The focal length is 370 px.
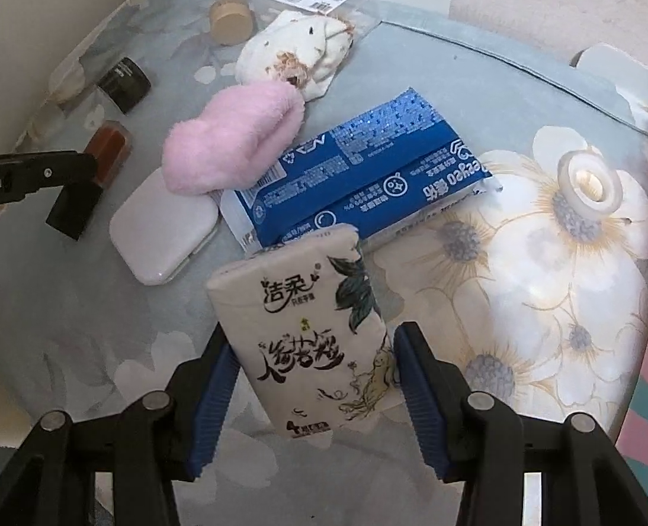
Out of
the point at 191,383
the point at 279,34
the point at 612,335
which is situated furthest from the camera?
the point at 279,34

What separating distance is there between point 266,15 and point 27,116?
244 millimetres

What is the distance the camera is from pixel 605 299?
14.5cm

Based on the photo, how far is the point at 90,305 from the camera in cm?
17.9

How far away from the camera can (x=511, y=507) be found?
47 mm

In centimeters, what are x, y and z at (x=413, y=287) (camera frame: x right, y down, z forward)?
(4.0, 1.2, 16.2)

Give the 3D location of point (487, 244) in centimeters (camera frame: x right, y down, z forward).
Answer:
(7.9, -0.8, 16.3)

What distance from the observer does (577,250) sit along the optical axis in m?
0.15

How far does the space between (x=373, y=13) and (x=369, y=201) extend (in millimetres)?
164

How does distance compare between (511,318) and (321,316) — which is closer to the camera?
(321,316)

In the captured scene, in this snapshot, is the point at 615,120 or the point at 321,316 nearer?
the point at 321,316

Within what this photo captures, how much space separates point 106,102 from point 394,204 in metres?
0.24

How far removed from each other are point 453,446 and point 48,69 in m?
0.41

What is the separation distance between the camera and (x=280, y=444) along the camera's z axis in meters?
0.15

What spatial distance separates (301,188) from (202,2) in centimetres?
24.6

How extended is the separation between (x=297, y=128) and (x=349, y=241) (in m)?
0.10

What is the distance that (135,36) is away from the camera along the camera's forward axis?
25.1 cm

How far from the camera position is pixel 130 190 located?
20.0 cm

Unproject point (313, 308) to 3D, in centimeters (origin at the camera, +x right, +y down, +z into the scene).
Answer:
(-0.3, 1.3, 10.0)

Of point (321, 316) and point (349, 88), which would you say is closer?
point (321, 316)

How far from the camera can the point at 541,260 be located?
15.7 cm

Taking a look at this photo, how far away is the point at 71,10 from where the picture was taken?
232mm

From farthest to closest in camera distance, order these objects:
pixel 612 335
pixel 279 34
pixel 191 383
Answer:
pixel 279 34, pixel 612 335, pixel 191 383
